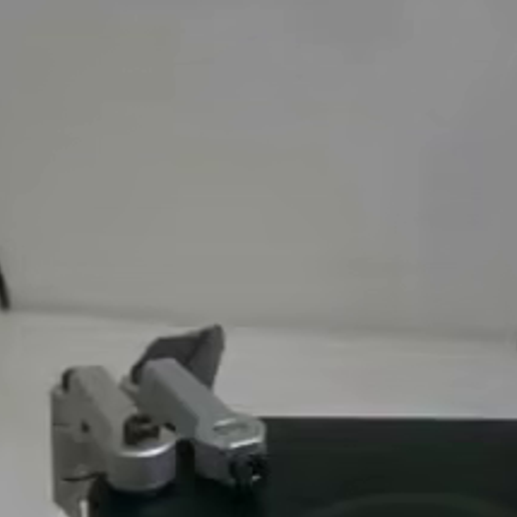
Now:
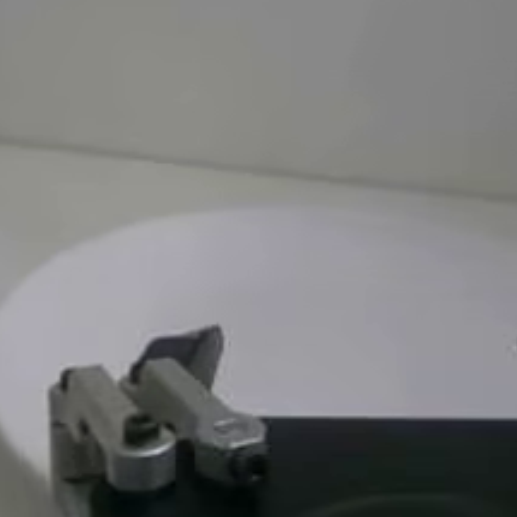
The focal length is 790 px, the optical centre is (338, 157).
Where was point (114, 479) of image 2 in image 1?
on the gripper
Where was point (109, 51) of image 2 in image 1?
[160, 206]
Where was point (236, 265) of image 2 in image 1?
hidden
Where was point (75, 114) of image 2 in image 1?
[132, 273]
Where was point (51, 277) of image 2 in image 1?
out of view
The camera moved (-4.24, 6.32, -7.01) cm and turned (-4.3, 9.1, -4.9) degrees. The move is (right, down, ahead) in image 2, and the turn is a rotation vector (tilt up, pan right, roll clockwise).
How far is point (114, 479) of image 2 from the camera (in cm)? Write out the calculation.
Same point in image 1: it moves with the camera, so can't triangulate
Estimated depth ≈ 14.1 cm
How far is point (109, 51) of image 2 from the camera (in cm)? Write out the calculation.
Same point in image 1: (160, 206)
Lens distortion: small
With the camera's turn undone = (160, 206) rotated by (4.3, -9.1, 4.9) degrees = (21, 126)
Disparity in x = 21 - 109 = -88 px
Pixels from centre = 21 - 338 = -317 px
Depth = (focal length × move right - pixels from centre × move ahead) / disparity = (790 × (-4.24) - (-317) × (-7.01)) / (-88) = (-3349.6 - 2222.17) / (-88) = -5571.77 / (-88) = 63.3 cm
